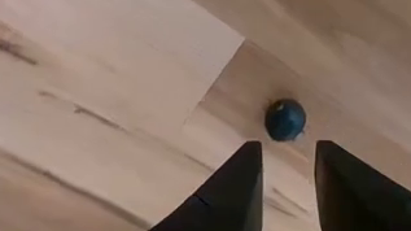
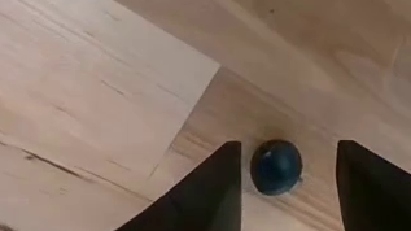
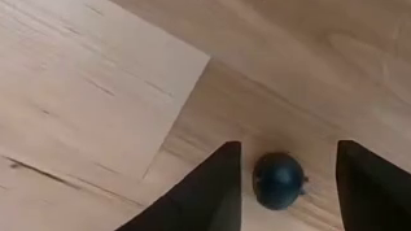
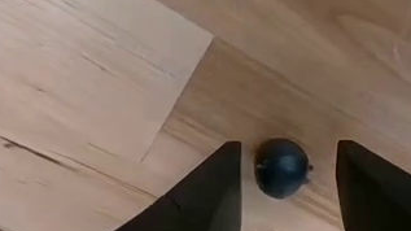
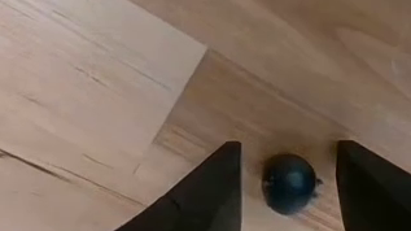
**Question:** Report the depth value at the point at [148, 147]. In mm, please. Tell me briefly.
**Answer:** Around 119 mm.

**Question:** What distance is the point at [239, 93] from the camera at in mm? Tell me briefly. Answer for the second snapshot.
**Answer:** Somewhere near 119 mm.

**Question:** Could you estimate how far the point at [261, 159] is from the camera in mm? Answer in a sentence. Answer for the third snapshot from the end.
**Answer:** The camera is 121 mm from the point at [261, 159].

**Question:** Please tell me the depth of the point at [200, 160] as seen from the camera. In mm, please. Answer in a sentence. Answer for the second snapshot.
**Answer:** It's about 131 mm away.

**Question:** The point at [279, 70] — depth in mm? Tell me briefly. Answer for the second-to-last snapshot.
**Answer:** Around 106 mm.

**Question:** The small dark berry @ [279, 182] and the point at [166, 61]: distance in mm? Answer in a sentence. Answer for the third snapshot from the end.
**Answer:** That's roughly 45 mm.

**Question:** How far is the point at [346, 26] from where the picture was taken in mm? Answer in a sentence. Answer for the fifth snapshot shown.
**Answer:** The camera is 95 mm from the point at [346, 26].

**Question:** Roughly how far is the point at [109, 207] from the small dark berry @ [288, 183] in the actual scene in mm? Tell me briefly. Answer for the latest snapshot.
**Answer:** Straight line: 55 mm.

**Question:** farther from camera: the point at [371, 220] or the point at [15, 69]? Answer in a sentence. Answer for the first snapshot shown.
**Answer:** The more distant is the point at [15, 69].

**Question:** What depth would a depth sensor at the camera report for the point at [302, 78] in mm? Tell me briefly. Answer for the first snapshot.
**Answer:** 150 mm from the camera.

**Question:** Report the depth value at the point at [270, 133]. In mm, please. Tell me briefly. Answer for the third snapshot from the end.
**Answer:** 118 mm.

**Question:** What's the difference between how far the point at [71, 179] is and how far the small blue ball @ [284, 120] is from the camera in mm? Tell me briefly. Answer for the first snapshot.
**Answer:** Close to 33 mm.

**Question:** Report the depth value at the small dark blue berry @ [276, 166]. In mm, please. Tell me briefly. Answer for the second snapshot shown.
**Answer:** Estimated at 118 mm.

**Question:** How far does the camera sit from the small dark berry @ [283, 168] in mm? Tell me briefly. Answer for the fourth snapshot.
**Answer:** About 111 mm.

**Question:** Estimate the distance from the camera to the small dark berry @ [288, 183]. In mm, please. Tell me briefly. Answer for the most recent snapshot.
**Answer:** Estimated at 109 mm.

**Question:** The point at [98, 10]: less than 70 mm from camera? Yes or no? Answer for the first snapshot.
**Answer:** No

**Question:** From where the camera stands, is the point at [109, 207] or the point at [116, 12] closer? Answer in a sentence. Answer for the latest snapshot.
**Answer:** That's the point at [116, 12].

